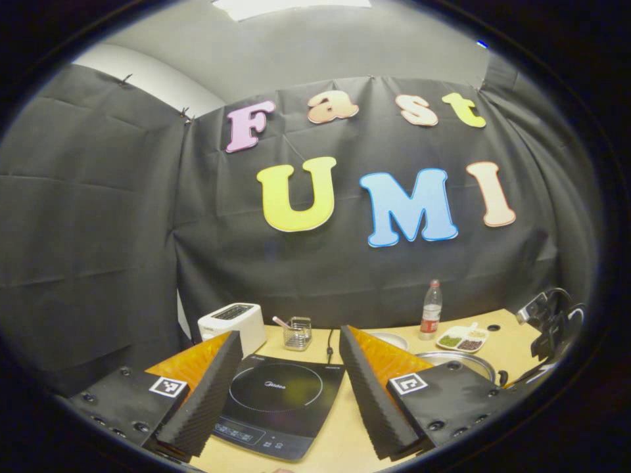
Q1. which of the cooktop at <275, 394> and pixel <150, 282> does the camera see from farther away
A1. Pixel <150, 282>

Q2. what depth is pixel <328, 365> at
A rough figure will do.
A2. 43 cm

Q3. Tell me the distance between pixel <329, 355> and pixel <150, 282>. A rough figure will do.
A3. 85 cm

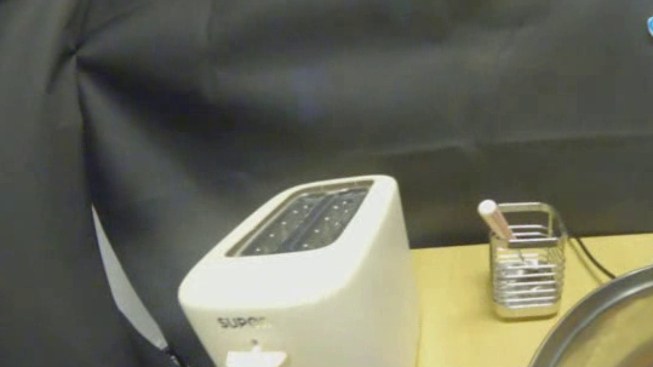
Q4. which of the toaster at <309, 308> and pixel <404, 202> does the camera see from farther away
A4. Pixel <404, 202>

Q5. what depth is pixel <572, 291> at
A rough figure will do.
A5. 37 cm

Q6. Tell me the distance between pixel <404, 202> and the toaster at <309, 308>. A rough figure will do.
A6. 39 cm

